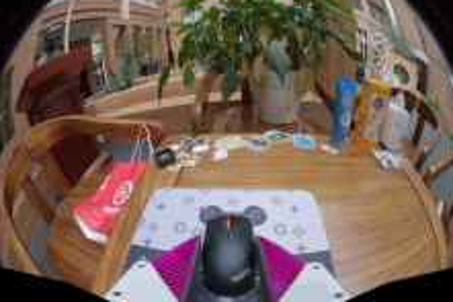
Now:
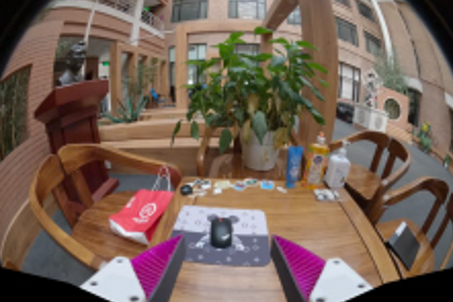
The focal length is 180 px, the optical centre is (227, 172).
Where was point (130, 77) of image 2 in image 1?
[124, 48]
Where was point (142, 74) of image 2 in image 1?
[137, 44]
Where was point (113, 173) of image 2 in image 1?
[107, 147]
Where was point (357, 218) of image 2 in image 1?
[426, 199]
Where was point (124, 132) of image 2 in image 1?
[116, 101]
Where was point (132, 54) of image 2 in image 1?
[124, 26]
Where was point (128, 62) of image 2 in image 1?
[121, 35]
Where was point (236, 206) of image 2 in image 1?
[258, 184]
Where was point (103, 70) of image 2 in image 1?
[97, 49]
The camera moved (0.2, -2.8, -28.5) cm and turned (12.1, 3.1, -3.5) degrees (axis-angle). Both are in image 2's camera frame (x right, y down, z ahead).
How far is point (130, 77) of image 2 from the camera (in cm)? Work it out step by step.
In image 1: (124, 48)
Lens distortion: too large to triangulate
Depth ~ 468.9 cm
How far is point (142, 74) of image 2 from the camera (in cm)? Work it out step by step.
In image 1: (137, 44)
Lens distortion: too large to triangulate
Depth ~ 478.5 cm
